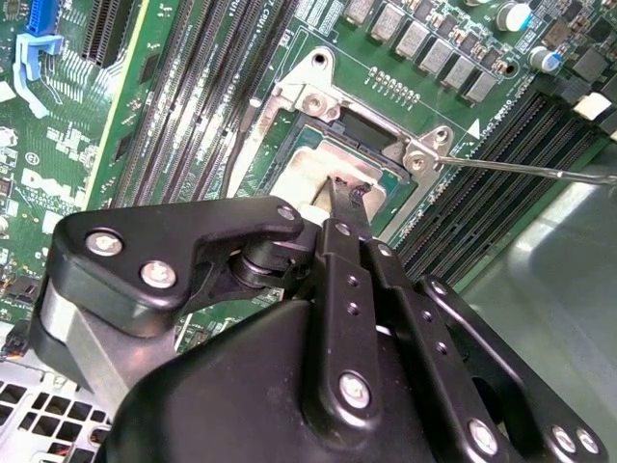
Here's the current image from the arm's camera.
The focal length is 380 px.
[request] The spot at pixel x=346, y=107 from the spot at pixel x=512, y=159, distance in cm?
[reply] 7.3 cm
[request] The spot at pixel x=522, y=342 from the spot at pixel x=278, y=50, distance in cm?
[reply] 14.9 cm
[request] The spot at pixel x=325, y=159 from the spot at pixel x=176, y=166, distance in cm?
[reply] 5.9 cm
